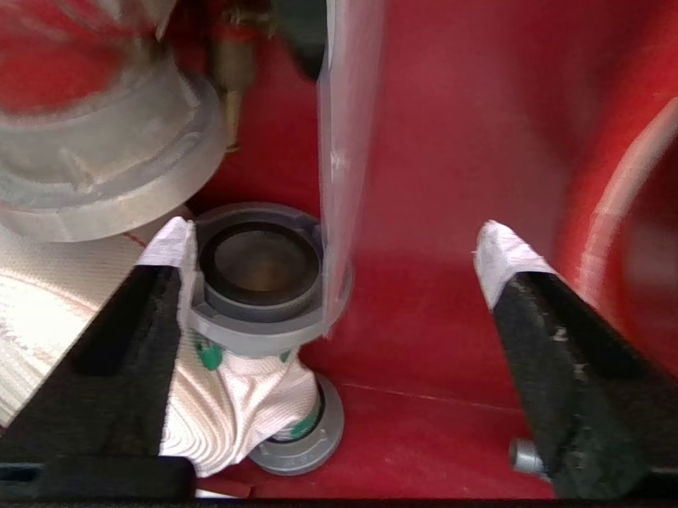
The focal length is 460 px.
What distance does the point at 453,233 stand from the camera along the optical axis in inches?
11.92

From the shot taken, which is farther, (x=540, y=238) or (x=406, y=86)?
(x=540, y=238)

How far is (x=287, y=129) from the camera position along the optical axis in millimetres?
263

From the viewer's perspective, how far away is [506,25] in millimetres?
206

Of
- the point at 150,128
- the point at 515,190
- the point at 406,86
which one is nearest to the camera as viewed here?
the point at 150,128

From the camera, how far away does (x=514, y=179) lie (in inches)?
10.46

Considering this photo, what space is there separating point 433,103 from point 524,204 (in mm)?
87

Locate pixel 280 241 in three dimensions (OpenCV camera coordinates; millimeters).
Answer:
(-37, -8, 280)

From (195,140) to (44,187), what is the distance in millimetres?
59

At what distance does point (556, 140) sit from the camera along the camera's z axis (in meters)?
0.243

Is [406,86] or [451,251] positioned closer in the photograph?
[406,86]

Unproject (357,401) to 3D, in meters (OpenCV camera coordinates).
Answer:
(0.018, 0.156, 0.487)

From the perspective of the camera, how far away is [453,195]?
11.02 inches

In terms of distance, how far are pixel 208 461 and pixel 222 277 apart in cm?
16.4

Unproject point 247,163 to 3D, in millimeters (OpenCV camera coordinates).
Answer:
(-58, -57, 286)

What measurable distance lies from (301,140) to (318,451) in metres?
0.308

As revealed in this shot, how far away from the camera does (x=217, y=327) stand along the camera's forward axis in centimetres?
23.8

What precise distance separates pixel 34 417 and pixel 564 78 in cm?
24.0

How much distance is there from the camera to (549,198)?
0.272 metres

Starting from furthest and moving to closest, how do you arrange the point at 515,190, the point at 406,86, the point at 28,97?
the point at 515,190 → the point at 406,86 → the point at 28,97

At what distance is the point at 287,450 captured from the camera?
1.414 feet

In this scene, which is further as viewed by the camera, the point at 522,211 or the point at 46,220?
the point at 522,211
